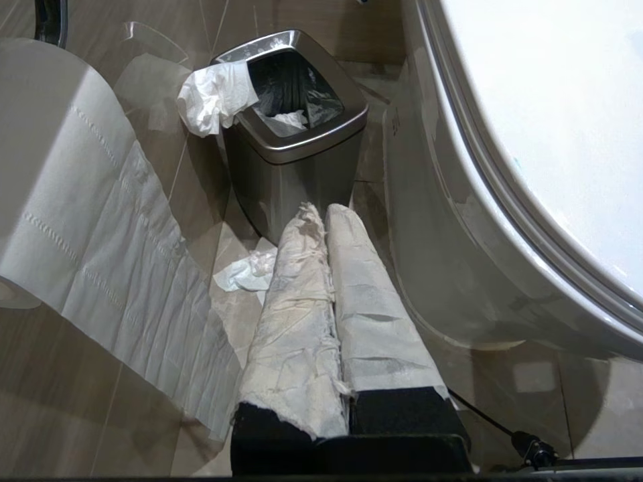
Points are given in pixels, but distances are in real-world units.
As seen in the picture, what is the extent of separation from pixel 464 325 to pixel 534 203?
37.9 centimetres

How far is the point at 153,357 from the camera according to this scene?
28.9cm

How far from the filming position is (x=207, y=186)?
72.4cm

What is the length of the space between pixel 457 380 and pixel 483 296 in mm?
220

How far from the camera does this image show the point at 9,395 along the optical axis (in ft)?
0.884

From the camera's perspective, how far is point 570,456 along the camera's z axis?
0.667 metres

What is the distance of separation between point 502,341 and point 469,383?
0.088 meters

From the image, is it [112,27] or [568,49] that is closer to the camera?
[112,27]

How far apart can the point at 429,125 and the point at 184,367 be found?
13.97 inches

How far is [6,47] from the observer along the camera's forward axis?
17.0cm

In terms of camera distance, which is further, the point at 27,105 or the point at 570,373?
the point at 570,373

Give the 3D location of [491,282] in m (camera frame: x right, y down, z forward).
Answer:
(0.180, 0.045, 0.479)

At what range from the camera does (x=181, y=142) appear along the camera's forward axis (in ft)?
1.888

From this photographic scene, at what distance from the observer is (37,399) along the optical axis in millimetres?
300

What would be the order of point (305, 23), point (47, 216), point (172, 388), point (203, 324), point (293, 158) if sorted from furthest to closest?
point (305, 23) → point (293, 158) → point (203, 324) → point (172, 388) → point (47, 216)

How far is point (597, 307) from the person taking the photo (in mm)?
347

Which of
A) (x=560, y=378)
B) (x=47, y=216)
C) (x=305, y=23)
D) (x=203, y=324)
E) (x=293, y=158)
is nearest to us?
(x=47, y=216)

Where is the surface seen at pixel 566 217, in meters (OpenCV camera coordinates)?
(0.187, -0.018, 0.349)

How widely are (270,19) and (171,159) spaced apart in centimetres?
63.4

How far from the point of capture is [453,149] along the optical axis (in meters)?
0.435

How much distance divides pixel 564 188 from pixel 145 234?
319mm

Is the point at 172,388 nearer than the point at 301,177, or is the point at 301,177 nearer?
the point at 172,388

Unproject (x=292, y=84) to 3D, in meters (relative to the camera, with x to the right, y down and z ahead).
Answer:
(-0.050, -0.260, 0.726)
